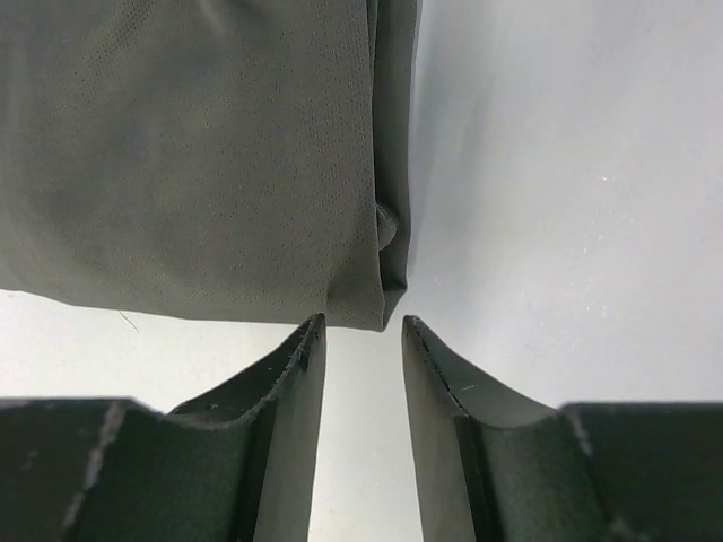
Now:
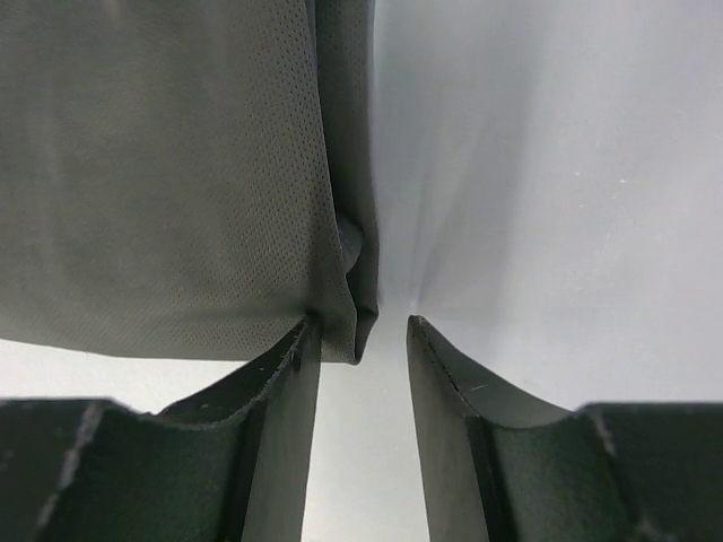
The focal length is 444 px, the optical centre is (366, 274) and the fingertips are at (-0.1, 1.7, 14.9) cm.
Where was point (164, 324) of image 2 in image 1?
[226, 290]
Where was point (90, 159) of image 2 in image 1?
[186, 146]
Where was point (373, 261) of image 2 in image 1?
[405, 241]
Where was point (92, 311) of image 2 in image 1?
[168, 272]
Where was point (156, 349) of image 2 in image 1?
[214, 312]
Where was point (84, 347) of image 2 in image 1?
[154, 306]
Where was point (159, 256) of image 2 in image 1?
[235, 230]
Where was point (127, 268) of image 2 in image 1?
[205, 234]
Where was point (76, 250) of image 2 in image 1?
[163, 220]
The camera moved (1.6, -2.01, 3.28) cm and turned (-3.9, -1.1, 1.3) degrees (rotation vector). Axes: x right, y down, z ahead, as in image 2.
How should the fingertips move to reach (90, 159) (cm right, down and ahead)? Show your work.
Same point in image 1: (186, 146)
Lens distortion: small
Without the rotation = (186, 146) rotated by (3.9, 1.1, -1.3) degrees = (189, 118)
Disparity in x = 189 - 90 = 99 px
Pixels from centre = 189 - 366 = -177 px
Depth = (focal length × move right - pixels from centre × move ahead) / disparity = (444 × 1.6 - (-177) × 3.28) / 99 = (710.4 - (-580.56)) / 99 = 1290.96 / 99 = 13.0 cm
Right of the camera = (x - centre x) × depth / focal length = (90 - 366) × 13.0 / 444 = -8.1 cm
Down from the camera = (y - centre y) × depth / focal length = (159 - 274) × 13.0 / 444 = -3.4 cm
From the fingertips = (right, down, depth) - fingertips = (-8.1, -3.4, 13.0) - (-0.1, 1.7, 14.9) = (-8.0, -5.1, -1.9) cm
If I closed now, would that point be between the fingertips? no
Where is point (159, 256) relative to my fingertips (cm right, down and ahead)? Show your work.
Same point in image 1: (235, 230)
Lens distortion: small
Without the rotation = (235, 230) rotated by (3.9, 1.1, -1.3) degrees = (242, 202)
Disparity in x = 242 - 159 = 83 px
Pixels from centre = 242 - 366 = -124 px
Depth = (focal length × move right - pixels from centre × move ahead) / disparity = (444 × 1.6 - (-124) × 3.28) / 83 = (710.4 - (-406.72)) / 83 = 1117.12 / 83 = 13.5 cm
Right of the camera = (x - centre x) × depth / focal length = (159 - 366) × 13.5 / 444 = -6.3 cm
Down from the camera = (y - centre y) × depth / focal length = (256 - 274) × 13.5 / 444 = -0.5 cm
From the fingertips = (right, down, depth) - fingertips = (-6.3, -0.5, 13.5) - (-0.1, 1.7, 14.9) = (-6.2, -2.2, -1.4) cm
If I closed now, would that point be between the fingertips? no
